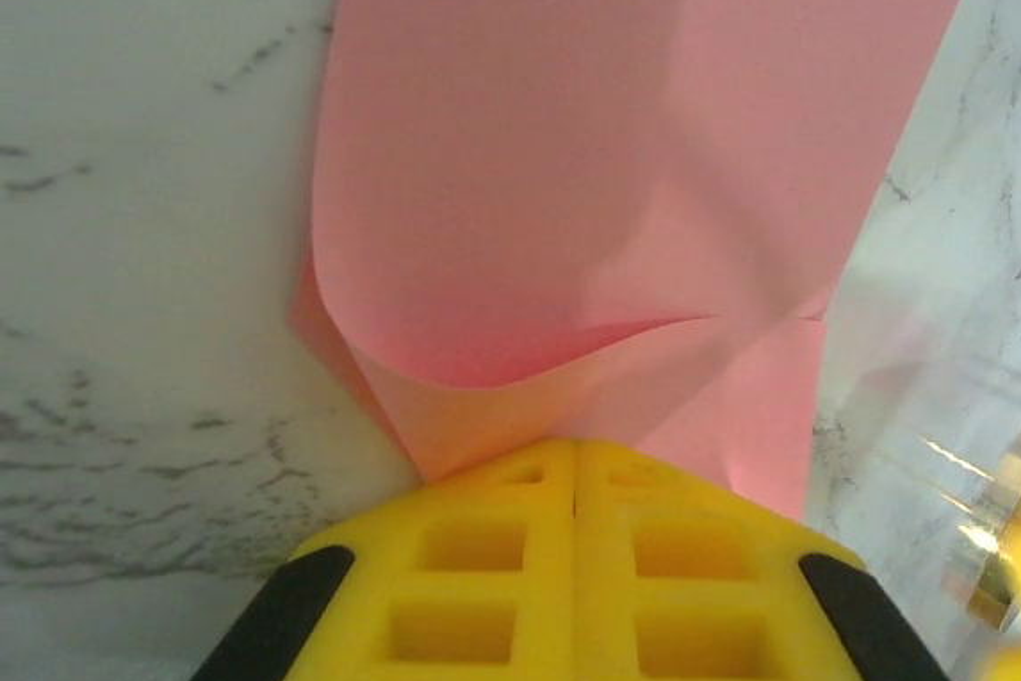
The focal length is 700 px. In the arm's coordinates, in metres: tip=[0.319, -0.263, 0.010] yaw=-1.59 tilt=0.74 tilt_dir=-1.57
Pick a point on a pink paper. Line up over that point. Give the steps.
Pink paper: at (631, 57)
Spot straight below the gripper: (574, 476)
Error right in the image ≈ 0.008 m
Error up in the image ≈ 0.055 m
Image right, in the arm's axes = (cos(yaw), sin(yaw)) = (cos(-1.59), sin(-1.59)) = (-0.019, -1.000)
Image up, in the arm's axes = (-sin(yaw), cos(yaw)) = (1.000, -0.019)
Move = error right × image right + error up × image up = 0.008 × (-0.019, -1.000) + 0.055 × (1.000, -0.019) = (0.055, -0.009) m
New position = tip + move = (0.319, -0.263) + (0.055, -0.009) = (0.374, -0.272) m
Distance to move = √(0.055² + (-0.009)²) = 0.056 m
Lined up already (within 0.02 m)? 0.056 ≥ 0.02, so no
